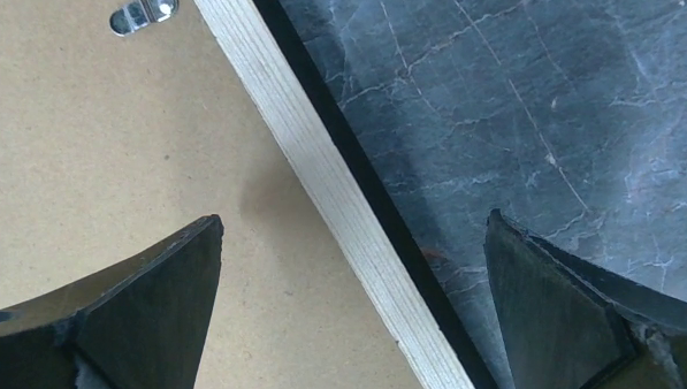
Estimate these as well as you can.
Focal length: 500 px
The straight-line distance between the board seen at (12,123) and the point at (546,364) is 18 cm.
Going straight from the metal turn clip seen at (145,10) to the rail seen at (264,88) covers 4 cm.
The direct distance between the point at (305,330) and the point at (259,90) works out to 8 cm.
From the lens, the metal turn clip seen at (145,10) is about 15 cm away.
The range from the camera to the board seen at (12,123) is 17 cm.
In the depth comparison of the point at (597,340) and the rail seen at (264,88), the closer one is the point at (597,340).
